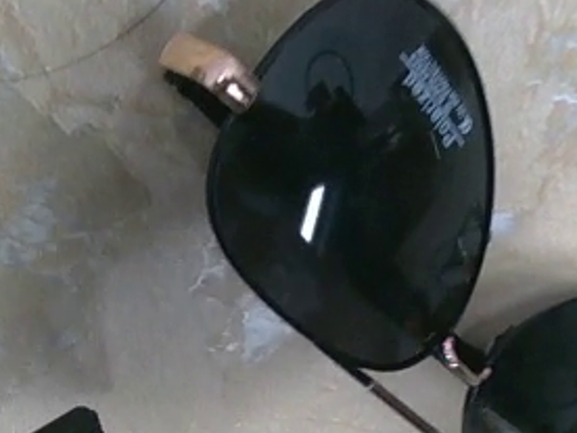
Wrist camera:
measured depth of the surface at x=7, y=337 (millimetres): 147
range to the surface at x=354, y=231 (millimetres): 134
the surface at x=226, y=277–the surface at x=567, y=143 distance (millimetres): 73
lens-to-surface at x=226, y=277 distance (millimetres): 154
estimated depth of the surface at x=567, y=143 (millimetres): 162
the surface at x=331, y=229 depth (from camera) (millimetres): 133
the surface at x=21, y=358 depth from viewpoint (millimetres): 150
